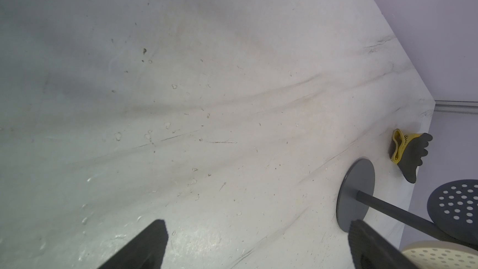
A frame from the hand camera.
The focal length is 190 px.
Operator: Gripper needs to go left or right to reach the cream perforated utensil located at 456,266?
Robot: Pretty sure it's right.
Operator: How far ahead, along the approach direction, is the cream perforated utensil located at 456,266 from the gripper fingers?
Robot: 8.5 cm.
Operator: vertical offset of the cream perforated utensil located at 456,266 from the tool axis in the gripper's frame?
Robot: Shift 19.2 cm down.
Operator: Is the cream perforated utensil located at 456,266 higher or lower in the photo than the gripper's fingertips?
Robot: In the photo, the cream perforated utensil located at 456,266 appears lower than the gripper's fingertips.
